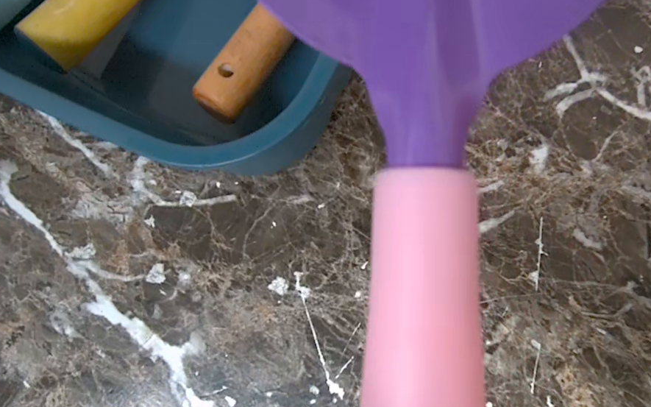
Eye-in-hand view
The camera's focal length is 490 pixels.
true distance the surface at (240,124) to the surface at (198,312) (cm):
9.2
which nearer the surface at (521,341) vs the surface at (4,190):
surface at (521,341)
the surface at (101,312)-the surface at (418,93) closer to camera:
surface at (418,93)
